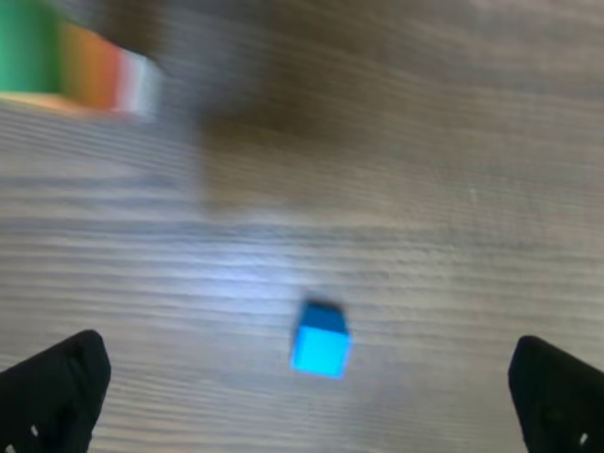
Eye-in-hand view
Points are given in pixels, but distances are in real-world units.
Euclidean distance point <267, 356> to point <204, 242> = 78 millimetres
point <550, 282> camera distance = 235 millimetres
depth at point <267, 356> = 242 millimetres
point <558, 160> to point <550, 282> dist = 70 millimetres
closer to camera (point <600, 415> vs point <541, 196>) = point <600, 415>
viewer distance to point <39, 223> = 219 millimetres
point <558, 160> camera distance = 218 millimetres
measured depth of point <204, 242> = 224 millimetres
